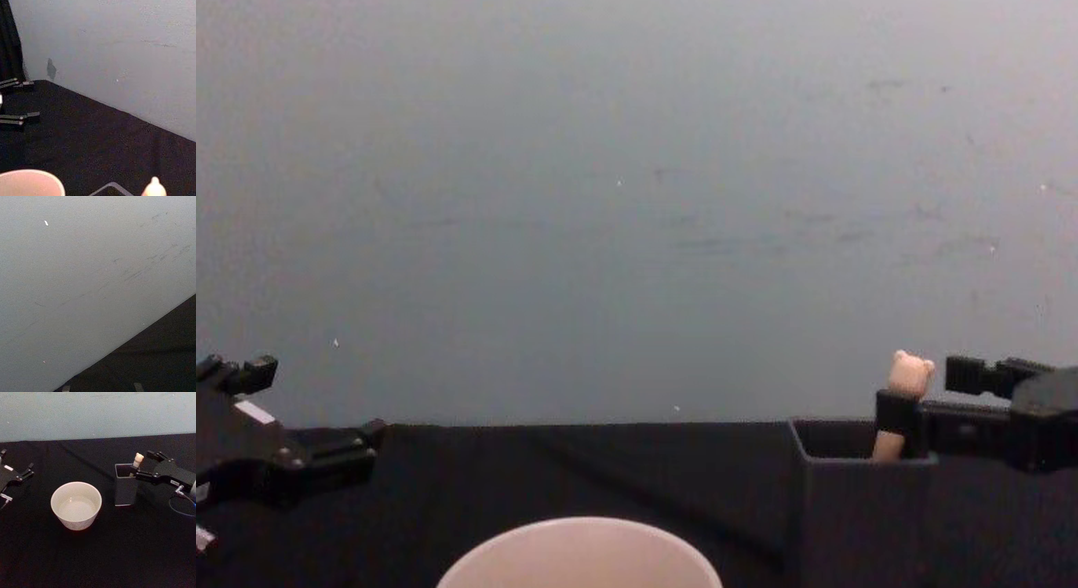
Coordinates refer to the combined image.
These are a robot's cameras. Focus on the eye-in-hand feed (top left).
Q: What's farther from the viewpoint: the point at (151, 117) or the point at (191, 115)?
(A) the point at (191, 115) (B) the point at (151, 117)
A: (B) the point at (151, 117)
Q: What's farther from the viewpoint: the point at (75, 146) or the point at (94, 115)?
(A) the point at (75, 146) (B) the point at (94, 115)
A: (B) the point at (94, 115)
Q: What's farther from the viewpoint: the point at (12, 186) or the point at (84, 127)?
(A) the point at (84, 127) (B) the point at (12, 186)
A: (A) the point at (84, 127)
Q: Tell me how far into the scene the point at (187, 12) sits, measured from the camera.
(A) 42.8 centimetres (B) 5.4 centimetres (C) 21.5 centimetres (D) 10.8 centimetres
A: (A) 42.8 centimetres
